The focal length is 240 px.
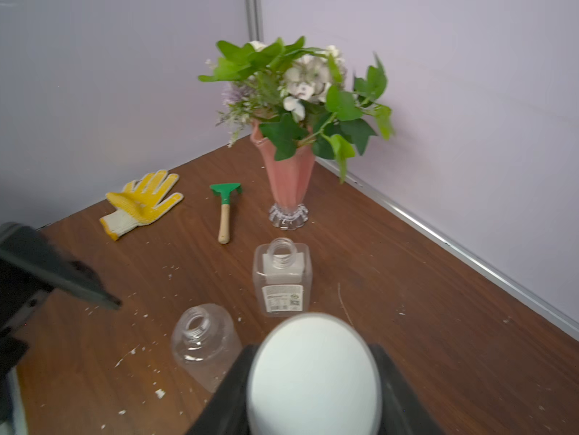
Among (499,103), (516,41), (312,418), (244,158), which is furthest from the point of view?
(244,158)

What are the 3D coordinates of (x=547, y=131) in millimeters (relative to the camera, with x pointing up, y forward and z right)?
(116, 329, 369)

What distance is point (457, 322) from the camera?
0.439 meters

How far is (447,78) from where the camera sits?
0.405 meters

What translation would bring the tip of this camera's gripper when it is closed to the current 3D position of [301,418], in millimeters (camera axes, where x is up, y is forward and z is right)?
(-1, -26, -2)

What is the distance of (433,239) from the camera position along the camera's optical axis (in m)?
0.555

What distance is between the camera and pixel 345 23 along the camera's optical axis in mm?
503

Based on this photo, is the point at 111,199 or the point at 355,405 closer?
the point at 355,405

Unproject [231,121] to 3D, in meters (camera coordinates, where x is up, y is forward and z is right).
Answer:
(0.143, 0.398, -0.092)

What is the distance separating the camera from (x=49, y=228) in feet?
1.846

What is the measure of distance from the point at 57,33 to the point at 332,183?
0.628 meters

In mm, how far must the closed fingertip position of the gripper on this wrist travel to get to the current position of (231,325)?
230

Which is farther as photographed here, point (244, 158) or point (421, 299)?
point (244, 158)

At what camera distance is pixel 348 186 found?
0.676 metres

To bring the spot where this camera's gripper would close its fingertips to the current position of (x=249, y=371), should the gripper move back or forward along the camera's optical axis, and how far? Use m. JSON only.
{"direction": "back", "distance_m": 0.019}

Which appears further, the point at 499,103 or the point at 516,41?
the point at 499,103

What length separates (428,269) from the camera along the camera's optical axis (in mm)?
509

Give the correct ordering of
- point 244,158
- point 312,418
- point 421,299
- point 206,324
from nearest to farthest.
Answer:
point 312,418
point 206,324
point 421,299
point 244,158

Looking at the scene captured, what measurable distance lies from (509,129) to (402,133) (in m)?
0.184

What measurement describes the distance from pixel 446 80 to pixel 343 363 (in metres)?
0.494

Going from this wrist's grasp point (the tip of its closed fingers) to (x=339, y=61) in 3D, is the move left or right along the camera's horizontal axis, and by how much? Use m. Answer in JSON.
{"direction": "right", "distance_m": 0.067}

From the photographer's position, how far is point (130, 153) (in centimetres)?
65.8

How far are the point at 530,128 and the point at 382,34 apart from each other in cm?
29.3

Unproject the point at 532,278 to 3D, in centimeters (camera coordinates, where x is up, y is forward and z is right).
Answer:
(-10.6, 42.5, 45.0)

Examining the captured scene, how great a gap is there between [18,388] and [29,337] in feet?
0.238

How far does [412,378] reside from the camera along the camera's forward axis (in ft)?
1.254

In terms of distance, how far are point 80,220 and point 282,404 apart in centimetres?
69.3
